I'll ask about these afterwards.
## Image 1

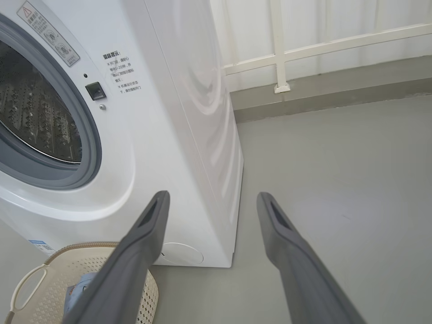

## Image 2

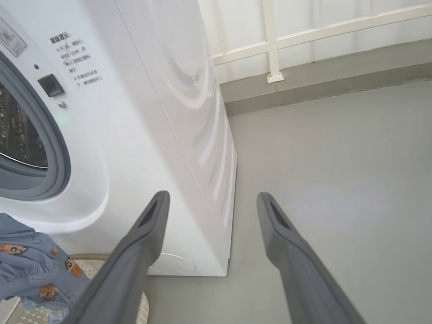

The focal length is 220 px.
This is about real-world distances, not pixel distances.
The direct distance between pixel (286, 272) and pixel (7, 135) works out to 0.587 m.
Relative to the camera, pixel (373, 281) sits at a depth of 0.391 m.
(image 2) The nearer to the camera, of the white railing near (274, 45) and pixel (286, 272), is pixel (286, 272).
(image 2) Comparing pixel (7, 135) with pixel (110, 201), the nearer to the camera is pixel (110, 201).
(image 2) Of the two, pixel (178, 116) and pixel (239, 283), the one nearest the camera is pixel (178, 116).
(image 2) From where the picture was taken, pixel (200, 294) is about 0.452 m away.
